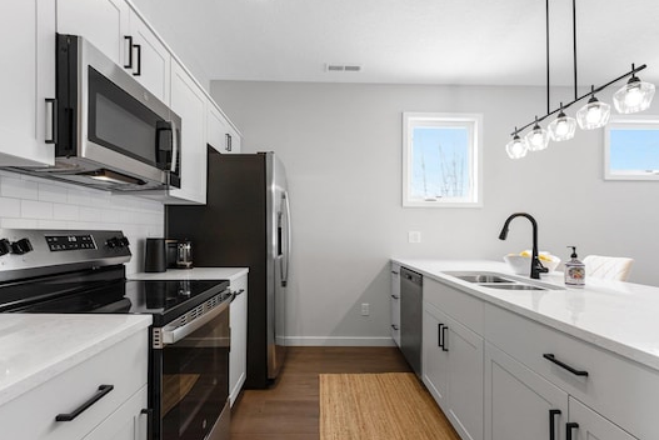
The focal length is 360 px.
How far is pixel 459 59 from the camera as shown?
316 cm

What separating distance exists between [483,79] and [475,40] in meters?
0.80

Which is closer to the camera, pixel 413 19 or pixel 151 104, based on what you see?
pixel 151 104

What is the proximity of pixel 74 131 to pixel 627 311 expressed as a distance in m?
1.87

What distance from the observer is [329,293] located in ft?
11.7

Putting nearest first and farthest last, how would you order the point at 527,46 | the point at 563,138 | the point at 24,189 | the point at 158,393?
the point at 158,393 → the point at 24,189 → the point at 563,138 → the point at 527,46

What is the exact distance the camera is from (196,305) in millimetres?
1384

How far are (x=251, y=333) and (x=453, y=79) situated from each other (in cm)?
297

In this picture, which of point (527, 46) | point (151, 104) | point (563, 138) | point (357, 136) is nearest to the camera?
point (151, 104)

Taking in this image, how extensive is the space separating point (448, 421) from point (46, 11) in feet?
8.58

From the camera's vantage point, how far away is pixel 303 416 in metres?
2.16

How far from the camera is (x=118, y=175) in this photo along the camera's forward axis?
4.99 feet

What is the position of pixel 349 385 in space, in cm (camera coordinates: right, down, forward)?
(14, 121, 260)

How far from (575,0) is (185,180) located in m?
2.71

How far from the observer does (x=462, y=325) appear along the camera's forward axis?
1.84 m

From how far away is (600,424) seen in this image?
911 mm

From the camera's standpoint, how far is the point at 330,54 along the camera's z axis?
3.08m

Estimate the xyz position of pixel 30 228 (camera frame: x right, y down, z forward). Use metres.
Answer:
(-1.16, 0.03, 1.39)

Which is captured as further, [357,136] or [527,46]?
[357,136]

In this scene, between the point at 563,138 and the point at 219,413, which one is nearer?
the point at 219,413

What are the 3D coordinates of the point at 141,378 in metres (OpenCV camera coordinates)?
(-0.54, 0.46, 1.03)

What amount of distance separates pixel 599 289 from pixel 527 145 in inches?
49.8

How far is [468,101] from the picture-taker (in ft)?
12.2
